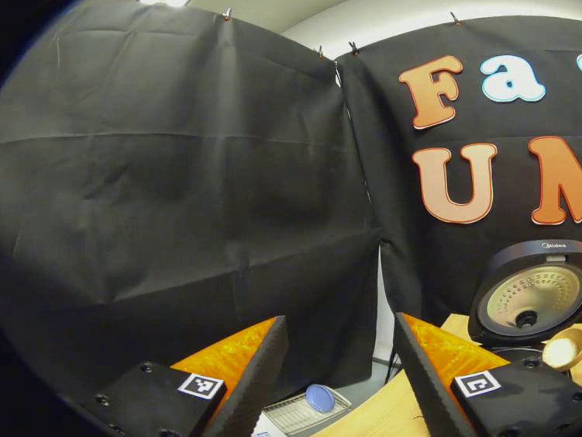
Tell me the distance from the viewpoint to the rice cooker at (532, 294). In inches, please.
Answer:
The depth is 9.5 inches.
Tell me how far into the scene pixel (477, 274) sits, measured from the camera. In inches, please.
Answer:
Looks like 28.7 inches.
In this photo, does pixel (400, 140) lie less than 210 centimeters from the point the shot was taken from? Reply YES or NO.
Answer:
YES
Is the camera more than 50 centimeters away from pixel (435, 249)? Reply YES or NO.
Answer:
YES
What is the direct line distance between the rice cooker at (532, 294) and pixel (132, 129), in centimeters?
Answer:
About 86.4 centimeters apart.
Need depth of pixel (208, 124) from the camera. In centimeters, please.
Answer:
Looks like 58.2 centimeters.
